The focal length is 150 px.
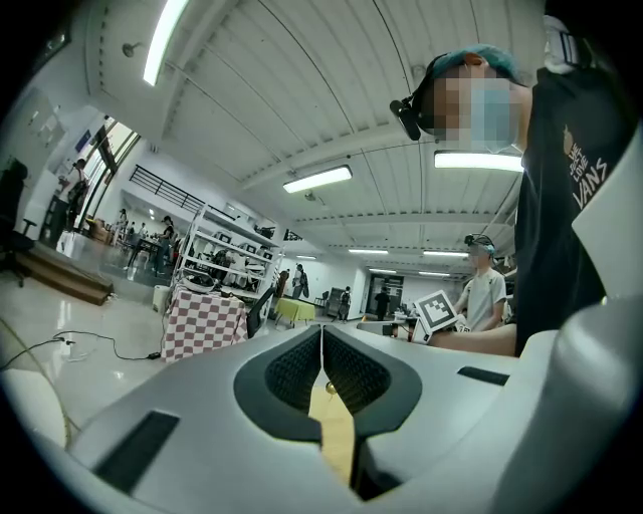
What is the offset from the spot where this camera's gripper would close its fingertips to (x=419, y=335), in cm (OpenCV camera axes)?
(16.4, 9.3, 11.4)

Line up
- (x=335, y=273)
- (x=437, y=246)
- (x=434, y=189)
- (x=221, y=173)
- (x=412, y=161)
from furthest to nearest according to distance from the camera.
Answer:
(x=335, y=273)
(x=437, y=246)
(x=221, y=173)
(x=434, y=189)
(x=412, y=161)

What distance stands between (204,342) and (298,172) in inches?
111.28

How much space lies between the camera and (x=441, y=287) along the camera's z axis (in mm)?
4706

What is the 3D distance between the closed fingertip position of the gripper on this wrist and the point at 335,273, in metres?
5.288

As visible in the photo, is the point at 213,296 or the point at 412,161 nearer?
the point at 213,296

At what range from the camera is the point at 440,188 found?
2022 millimetres

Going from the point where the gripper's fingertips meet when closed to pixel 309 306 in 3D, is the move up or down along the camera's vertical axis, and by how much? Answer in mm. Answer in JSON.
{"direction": "down", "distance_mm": 1227}

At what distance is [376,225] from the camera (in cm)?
380.2

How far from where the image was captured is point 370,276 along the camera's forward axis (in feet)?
18.538

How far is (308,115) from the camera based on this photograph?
4.824 ft

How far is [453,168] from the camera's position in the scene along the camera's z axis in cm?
157.3

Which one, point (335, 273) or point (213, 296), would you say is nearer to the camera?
point (213, 296)

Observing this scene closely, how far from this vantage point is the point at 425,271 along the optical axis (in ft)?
15.672

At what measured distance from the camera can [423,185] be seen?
2.106 metres

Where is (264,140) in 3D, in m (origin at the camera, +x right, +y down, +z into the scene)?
(-0.892, -1.751, 1.916)

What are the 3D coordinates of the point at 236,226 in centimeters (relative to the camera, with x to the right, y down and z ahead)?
(-171.2, -55.1, 274.5)

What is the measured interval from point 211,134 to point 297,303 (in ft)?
12.231

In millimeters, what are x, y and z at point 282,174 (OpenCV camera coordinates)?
(-773, -1543, 2672)

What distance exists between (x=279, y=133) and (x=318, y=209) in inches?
82.93

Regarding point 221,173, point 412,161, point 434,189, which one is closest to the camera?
point 412,161

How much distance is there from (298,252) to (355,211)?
308.7 centimetres

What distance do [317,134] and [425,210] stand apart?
97.13 inches

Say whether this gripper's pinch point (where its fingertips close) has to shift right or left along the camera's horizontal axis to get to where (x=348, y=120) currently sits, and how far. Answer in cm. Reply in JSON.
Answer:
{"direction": "right", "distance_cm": 29.1}

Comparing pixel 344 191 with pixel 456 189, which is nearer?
pixel 456 189

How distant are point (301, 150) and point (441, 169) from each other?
2.086 metres

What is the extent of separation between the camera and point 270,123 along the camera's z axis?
1.628 meters
